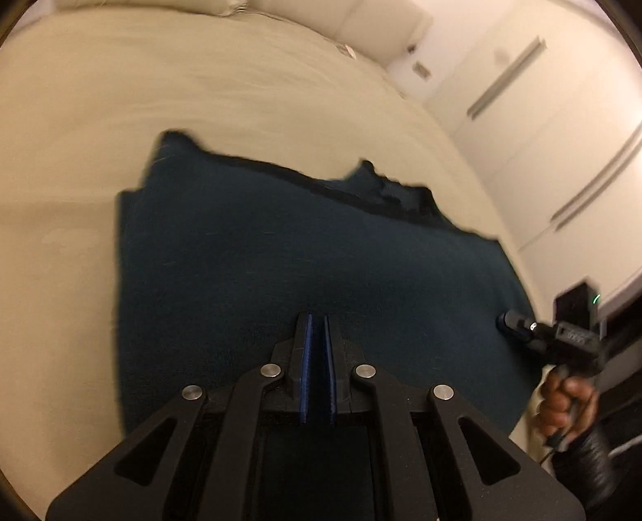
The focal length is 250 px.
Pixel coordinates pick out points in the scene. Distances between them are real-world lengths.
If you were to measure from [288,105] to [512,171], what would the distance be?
164.3 centimetres

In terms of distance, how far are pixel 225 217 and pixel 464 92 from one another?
6.811 ft

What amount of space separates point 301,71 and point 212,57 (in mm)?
204

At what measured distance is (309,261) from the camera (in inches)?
5.73

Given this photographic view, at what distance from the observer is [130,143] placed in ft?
0.47

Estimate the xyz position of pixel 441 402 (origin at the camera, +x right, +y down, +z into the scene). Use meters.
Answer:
(0.038, 0.044, 0.064)

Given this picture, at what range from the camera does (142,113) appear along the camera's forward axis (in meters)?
0.16

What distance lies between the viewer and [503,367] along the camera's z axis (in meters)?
0.21

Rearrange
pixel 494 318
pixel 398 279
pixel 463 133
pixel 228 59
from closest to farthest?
pixel 398 279 → pixel 494 318 → pixel 228 59 → pixel 463 133

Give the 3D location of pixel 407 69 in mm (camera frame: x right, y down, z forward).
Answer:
(625, -1369, 1364)

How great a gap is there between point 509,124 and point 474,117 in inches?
10.64

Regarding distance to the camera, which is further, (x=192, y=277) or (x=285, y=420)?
(x=192, y=277)

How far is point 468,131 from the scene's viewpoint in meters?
1.41

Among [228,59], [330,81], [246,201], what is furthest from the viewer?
[330,81]

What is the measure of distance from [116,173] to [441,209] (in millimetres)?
413

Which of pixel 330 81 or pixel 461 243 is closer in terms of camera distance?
pixel 461 243

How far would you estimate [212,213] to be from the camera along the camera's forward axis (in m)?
0.12

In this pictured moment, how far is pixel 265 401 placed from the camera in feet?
0.23

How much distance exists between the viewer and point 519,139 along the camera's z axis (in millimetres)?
1150

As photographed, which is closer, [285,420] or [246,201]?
[285,420]

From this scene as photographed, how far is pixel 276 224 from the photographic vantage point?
144 mm

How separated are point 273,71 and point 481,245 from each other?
44.6 cm

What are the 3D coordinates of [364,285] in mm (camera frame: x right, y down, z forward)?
(27, 16, 159)
